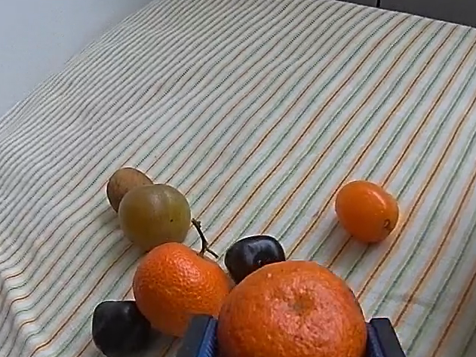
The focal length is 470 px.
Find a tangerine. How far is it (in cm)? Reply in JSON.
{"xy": [291, 336], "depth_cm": 10.4}
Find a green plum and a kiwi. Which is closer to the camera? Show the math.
Green plum: at (154, 213), depth ≈ 20.4 cm
Kiwi: at (125, 186), depth ≈ 22.6 cm
Compare the depths: 20.4 < 22.6
Closer: green plum
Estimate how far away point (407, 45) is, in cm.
28.5
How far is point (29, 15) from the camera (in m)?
0.357
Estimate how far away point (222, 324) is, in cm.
11.3
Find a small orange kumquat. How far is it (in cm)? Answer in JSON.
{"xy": [366, 211], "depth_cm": 18.6}
